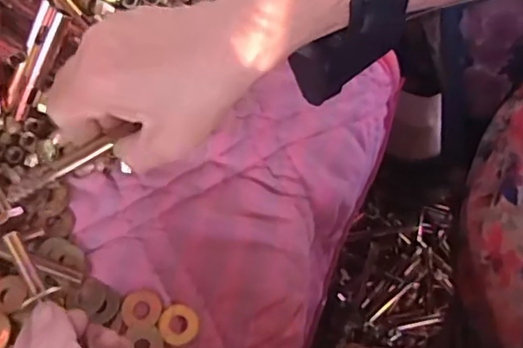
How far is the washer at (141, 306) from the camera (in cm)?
34.8
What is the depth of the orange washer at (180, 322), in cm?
34.3
